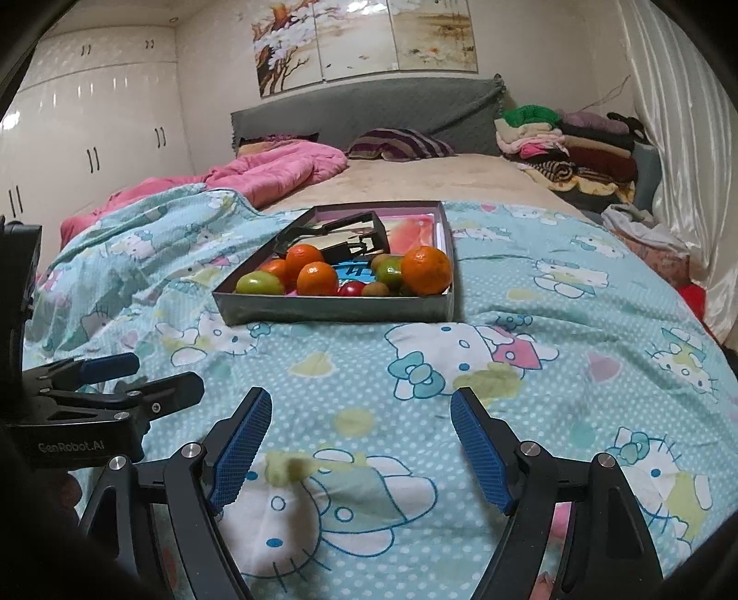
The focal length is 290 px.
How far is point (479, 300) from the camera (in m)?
0.242
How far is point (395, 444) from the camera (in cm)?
14.8
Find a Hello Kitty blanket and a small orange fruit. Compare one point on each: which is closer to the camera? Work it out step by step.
Hello Kitty blanket: pixel (360, 499), depth ~ 11.4 cm
Small orange fruit: pixel (426, 267), depth ~ 19.9 cm
Compare the depths: 11.4 < 19.9
Closer: Hello Kitty blanket
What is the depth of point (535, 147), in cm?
114.1
